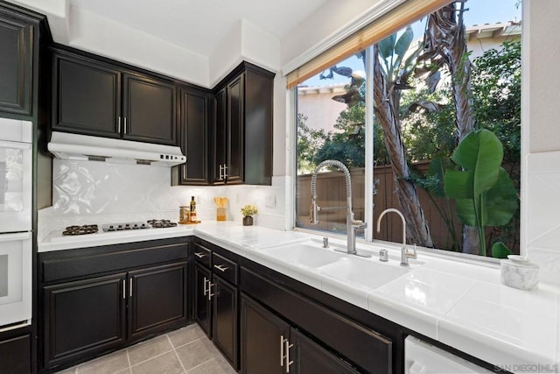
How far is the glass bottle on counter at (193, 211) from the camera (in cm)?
263.9
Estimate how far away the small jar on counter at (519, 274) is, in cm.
88.9
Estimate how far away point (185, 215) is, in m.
2.660
